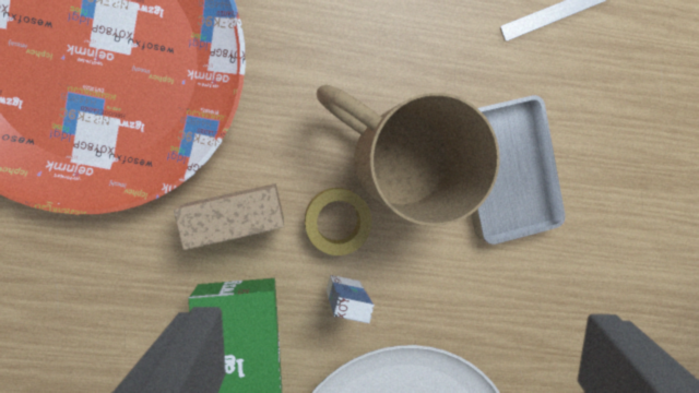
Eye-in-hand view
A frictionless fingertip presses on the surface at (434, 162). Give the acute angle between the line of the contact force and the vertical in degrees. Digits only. 0
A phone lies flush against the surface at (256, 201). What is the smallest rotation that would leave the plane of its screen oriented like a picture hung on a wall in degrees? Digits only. 90
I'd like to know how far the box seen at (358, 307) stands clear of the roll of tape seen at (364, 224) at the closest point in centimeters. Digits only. 1.9
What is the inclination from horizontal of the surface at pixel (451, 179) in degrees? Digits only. 88
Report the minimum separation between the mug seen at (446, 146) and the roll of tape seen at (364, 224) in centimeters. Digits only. 0.7
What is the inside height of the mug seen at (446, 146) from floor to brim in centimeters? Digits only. 8.7
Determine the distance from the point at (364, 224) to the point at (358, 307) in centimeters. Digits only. 6.6
